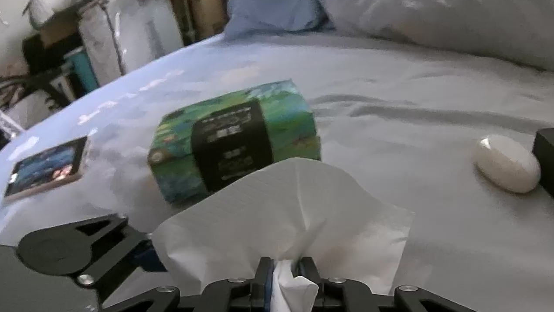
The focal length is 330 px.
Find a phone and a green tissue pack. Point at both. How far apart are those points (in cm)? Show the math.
Phone: pixel (55, 167), depth ≈ 35.3 cm
Green tissue pack: pixel (208, 143), depth ≈ 23.0 cm
Gap across the image ≈ 25.2 cm
Depth gap = 35.3 - 23.0 = 12.3 cm
Distance = √(gap across the image² + depth gap²) = √(25.2² + 12.3²) = 28.0 cm
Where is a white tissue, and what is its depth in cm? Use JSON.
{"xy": [295, 208], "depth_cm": 14.2}
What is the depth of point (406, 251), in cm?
17.8
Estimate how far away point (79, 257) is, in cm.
12.8
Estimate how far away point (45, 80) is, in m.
1.109
